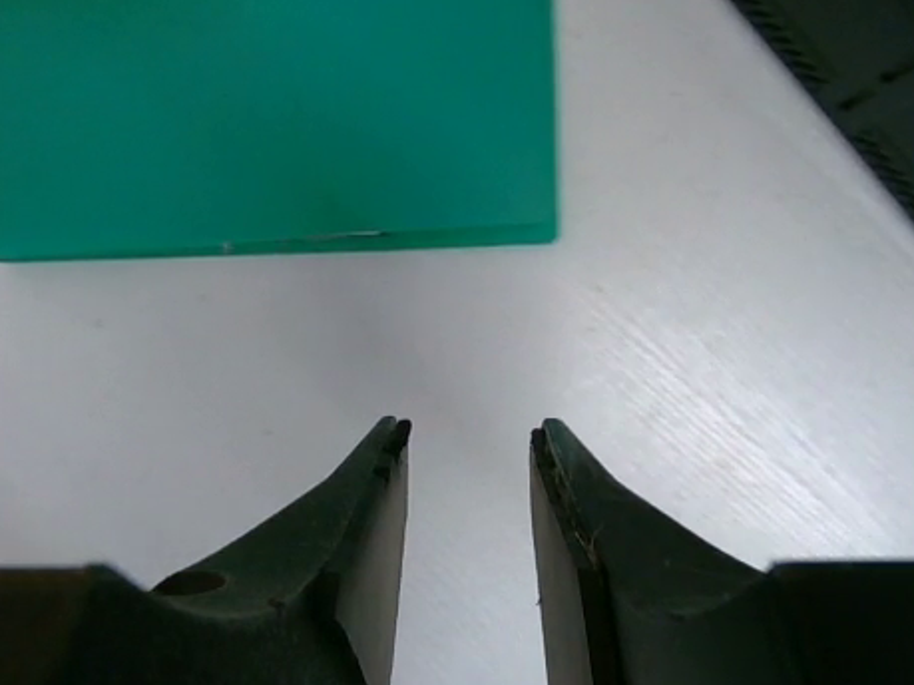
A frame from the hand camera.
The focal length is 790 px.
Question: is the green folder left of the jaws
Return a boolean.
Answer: true

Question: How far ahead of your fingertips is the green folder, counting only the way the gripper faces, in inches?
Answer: 8.1 inches

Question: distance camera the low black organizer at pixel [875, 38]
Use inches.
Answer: 9.5 inches

